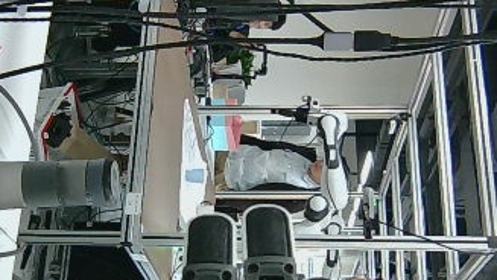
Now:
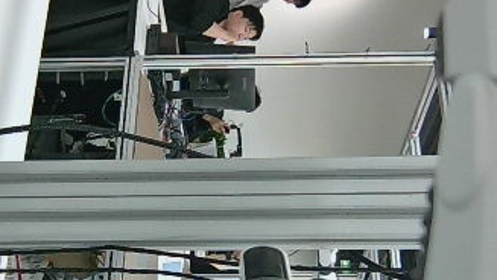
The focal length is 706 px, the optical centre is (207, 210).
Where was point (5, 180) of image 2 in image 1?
out of view
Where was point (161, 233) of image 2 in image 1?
out of view
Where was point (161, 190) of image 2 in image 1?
out of view
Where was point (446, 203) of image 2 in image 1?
on the gripper
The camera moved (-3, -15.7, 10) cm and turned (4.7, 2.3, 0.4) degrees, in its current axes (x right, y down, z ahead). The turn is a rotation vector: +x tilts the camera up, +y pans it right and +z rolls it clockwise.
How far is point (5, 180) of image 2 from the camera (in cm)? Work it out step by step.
Same point in image 1: out of view, so can't triangulate
Depth ≈ 50.3 cm
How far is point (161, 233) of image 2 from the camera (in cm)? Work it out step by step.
Same point in image 1: out of view, so can't triangulate
Depth ≈ 48.7 cm
